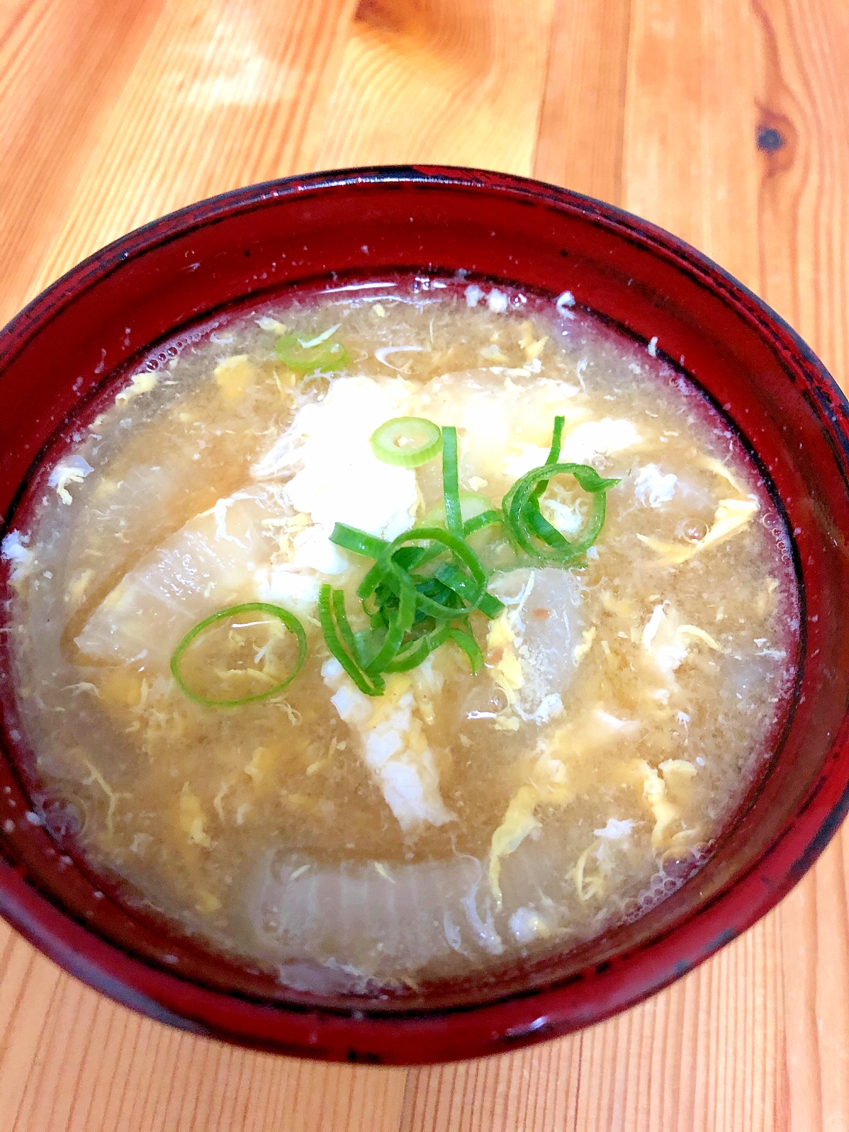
- How long is the sliced green onion @ (221, 617) in reality? Round it. Say it as you would aloud.
- two centimetres
- How far away does the sliced green onion @ (221, 617) sit from the point where this was shot? Round it. Say it as you would aloud.
- twelve centimetres
- Before I pick it up, is the sliced green onion @ (221, 617) wider than 3 centimetres?
- no
